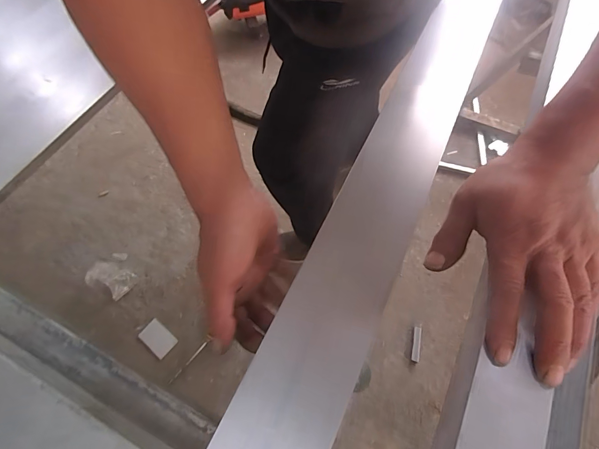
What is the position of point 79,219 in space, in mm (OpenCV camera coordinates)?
(-812, -20, 1299)

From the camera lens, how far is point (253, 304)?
1.175 feet

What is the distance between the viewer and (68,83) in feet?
1.418

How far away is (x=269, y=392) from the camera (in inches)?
10.43

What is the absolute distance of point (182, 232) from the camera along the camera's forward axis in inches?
52.00

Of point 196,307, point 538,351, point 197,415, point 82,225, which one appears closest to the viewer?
point 538,351

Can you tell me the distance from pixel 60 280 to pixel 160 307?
1.166ft

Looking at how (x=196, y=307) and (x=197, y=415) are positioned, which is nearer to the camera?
(x=197, y=415)

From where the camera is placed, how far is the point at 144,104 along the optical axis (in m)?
0.279

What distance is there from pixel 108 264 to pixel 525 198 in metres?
1.211

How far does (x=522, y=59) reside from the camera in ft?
4.036

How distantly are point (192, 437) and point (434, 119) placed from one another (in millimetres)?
386

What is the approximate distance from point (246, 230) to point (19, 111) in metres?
0.308

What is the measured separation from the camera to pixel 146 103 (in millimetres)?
278

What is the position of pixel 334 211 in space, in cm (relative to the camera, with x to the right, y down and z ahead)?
(3.4, -1.3, 33.7)

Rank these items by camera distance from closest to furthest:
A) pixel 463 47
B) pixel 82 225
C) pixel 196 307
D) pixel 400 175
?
pixel 400 175 < pixel 463 47 < pixel 196 307 < pixel 82 225

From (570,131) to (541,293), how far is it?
4.82 inches

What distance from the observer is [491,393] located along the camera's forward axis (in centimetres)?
23.8

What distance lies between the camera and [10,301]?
0.325 m

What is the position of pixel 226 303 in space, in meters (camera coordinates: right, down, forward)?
(-0.062, 0.067, 0.299)

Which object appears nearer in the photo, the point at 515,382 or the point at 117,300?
the point at 515,382

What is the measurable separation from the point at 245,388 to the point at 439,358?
0.986 meters

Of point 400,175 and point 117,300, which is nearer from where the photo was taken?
point 400,175
